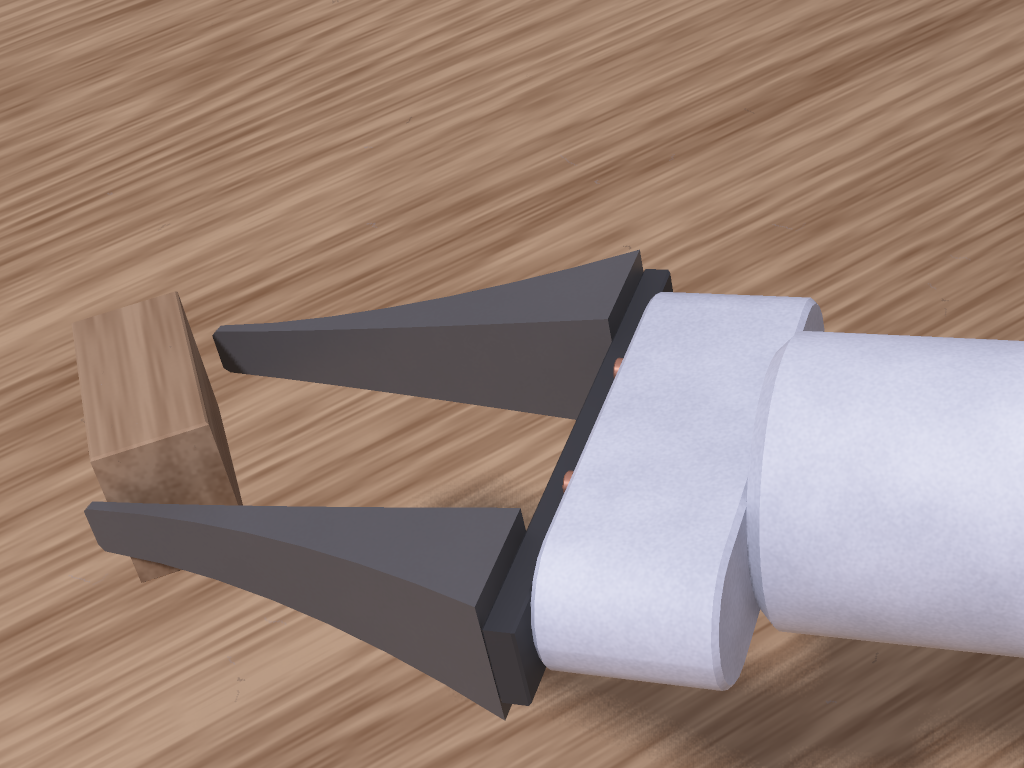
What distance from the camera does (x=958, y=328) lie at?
667 mm

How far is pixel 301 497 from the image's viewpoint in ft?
2.035

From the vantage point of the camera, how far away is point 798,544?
0.978 ft

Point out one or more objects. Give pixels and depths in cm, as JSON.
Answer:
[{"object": "block", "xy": [151, 412], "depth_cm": 35.0}]

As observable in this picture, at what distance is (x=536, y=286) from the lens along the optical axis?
14.56 inches

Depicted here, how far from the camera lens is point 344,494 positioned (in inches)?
24.45

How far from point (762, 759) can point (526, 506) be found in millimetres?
122

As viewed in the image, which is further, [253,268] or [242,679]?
[253,268]

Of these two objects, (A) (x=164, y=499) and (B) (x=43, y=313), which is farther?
(B) (x=43, y=313)

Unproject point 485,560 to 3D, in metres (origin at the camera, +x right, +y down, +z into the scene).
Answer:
(-0.005, 0.030, 0.302)

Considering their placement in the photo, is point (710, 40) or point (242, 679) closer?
point (242, 679)

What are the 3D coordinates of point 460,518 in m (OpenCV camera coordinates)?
(-0.009, 0.024, 0.313)

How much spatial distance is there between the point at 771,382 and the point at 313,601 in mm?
95

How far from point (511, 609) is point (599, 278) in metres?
0.092

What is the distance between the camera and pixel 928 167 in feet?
2.363

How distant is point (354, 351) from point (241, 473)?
0.257 m

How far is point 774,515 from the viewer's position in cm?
29.8

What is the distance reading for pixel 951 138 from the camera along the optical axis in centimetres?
73.1
